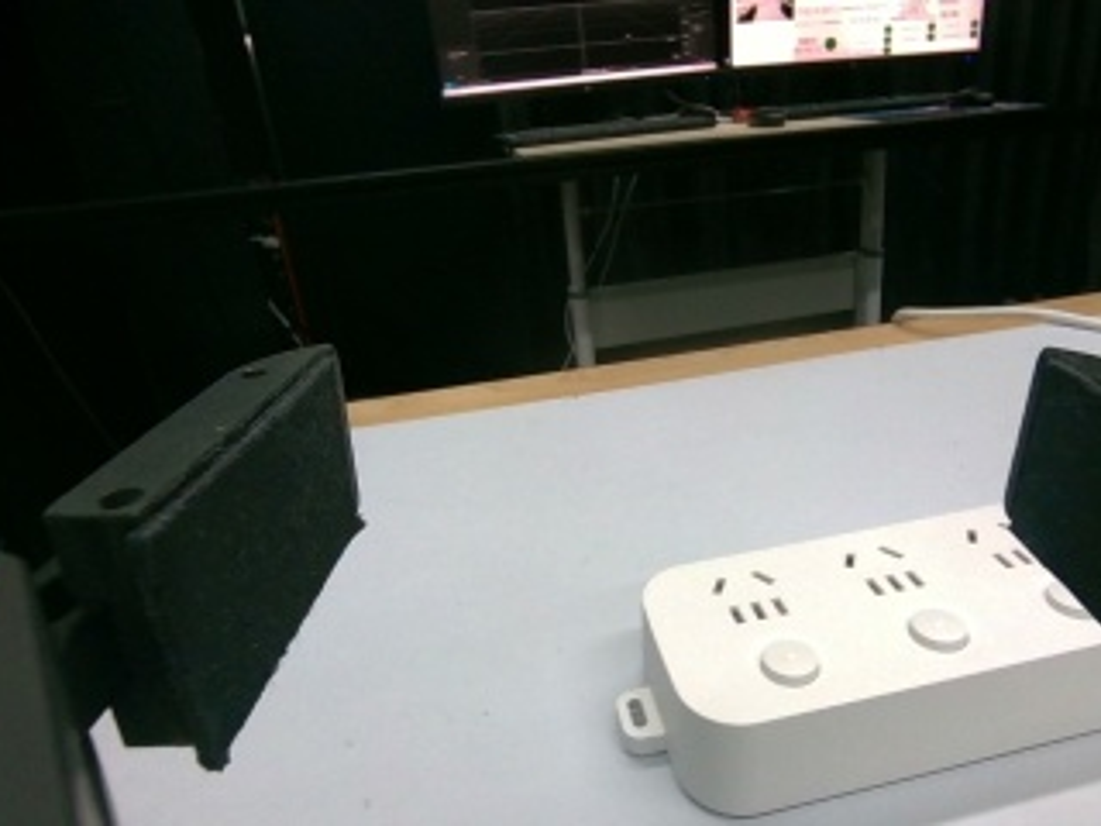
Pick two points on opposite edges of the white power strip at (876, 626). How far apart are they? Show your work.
Physical size ≈ 7.2 cm
Endpoints: (856, 536), (911, 774)
Size in the image = sqrt((911 - 856)^2 + (774 - 536)^2) = 244 px
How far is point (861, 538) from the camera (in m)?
0.24
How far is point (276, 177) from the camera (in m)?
1.93
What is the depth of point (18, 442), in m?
1.13
